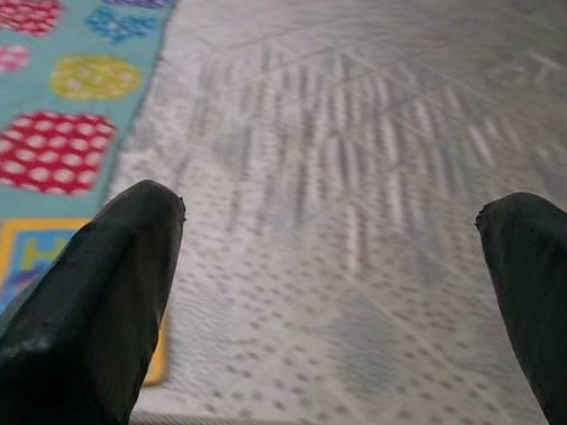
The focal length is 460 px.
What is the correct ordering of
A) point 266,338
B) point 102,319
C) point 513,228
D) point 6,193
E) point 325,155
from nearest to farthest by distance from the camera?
point 102,319
point 513,228
point 266,338
point 6,193
point 325,155

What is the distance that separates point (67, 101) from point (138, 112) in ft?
0.32

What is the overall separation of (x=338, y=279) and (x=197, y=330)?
153mm

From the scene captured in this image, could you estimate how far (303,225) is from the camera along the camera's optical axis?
533 millimetres

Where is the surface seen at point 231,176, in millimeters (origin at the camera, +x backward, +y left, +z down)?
(-577, 64, -45)

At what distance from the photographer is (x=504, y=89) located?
817 millimetres

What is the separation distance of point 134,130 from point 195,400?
369mm

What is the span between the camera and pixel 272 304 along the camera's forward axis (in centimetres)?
46.1

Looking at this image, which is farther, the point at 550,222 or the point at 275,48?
the point at 275,48

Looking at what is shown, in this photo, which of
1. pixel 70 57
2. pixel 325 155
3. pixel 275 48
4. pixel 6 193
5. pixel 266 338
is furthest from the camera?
pixel 275 48

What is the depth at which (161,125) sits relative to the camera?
24.79 inches

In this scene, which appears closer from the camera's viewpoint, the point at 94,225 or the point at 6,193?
the point at 94,225

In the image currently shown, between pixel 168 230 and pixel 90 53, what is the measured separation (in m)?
0.74

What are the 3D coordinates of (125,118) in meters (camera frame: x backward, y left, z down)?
(-0.629, 0.216, -0.129)

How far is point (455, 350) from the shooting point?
447 mm

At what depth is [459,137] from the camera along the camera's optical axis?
0.69m

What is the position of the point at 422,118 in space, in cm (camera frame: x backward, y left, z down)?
(-71.1, -21.9, -14.8)

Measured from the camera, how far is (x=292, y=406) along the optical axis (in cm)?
39.9

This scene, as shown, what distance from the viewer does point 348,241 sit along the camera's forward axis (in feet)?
1.72

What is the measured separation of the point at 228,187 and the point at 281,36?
0.42m

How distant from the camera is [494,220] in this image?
0.317 ft

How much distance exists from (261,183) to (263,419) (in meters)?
0.28
